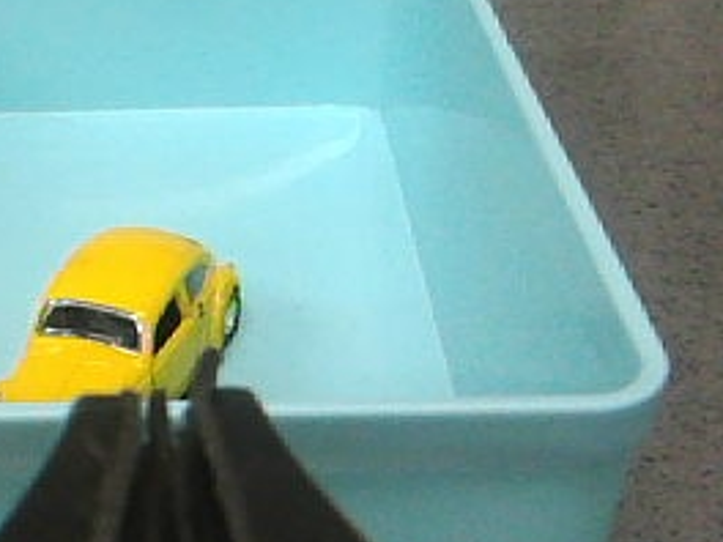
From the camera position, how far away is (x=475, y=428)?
22.4 centimetres

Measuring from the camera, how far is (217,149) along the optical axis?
496 millimetres

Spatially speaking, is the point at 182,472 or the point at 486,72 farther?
the point at 486,72

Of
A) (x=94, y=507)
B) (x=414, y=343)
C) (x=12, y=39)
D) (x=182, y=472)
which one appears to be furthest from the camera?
(x=12, y=39)

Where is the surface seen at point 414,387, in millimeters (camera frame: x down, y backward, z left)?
(32, -384, -14)

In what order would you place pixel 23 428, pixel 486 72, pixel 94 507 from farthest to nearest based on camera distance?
pixel 486 72 > pixel 23 428 > pixel 94 507

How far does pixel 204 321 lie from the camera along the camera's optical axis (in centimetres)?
37.5

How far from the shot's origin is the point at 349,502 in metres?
0.234

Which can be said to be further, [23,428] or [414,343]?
[414,343]

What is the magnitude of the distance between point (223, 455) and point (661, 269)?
1.159ft

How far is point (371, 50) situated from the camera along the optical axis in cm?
51.3

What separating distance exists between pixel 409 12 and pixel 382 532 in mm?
260

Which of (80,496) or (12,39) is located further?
(12,39)

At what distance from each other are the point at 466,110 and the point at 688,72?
0.226m

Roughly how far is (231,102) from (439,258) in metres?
0.150

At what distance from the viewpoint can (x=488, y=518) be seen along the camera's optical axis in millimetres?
239

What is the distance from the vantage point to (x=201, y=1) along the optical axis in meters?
0.497

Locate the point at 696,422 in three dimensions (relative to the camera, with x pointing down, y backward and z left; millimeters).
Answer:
(40, -381, -88)

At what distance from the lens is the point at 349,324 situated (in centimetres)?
40.8

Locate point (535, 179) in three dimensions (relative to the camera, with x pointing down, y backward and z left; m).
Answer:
(-0.020, -0.302, -0.038)

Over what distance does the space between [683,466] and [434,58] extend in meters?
0.140

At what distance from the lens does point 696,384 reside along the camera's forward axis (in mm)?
395

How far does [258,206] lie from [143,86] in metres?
0.087
